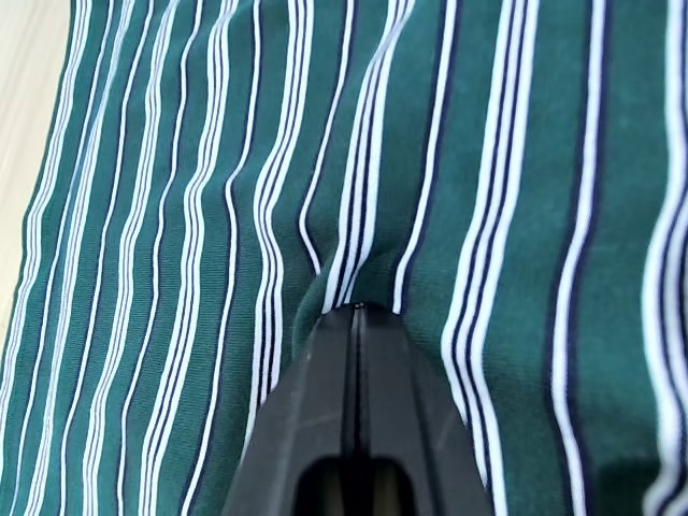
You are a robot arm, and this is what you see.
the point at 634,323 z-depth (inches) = 2.5
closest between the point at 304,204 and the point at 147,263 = point at 304,204
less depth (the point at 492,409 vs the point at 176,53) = point at 492,409
